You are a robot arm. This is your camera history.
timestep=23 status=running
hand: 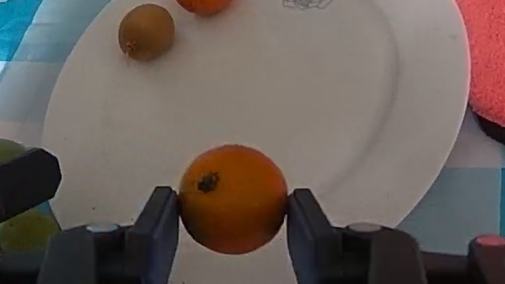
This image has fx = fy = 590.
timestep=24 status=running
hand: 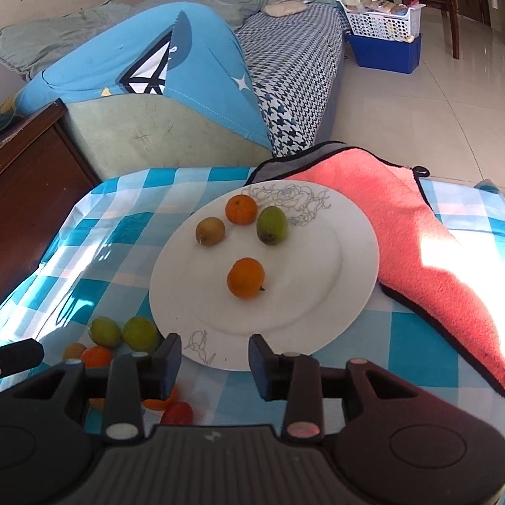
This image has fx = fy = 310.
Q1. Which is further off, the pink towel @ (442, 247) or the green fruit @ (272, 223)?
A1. The green fruit.

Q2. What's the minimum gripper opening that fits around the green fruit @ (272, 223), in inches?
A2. 1 inch.

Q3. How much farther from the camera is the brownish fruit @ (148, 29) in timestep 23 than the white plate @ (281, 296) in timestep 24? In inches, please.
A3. 2 inches.

